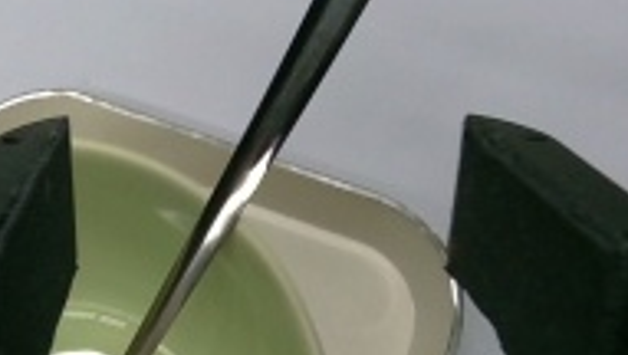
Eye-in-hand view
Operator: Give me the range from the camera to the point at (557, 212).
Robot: 80 mm, roughly.
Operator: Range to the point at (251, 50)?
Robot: Maybe 244 mm.
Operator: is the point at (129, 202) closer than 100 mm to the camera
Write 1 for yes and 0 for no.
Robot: 0
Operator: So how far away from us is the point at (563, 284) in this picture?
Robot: About 80 mm.
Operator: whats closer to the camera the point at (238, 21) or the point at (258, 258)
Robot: It's the point at (258, 258).
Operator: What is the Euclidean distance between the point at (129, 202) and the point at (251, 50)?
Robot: Best guess: 104 mm.
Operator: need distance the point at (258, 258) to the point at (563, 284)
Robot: 71 mm
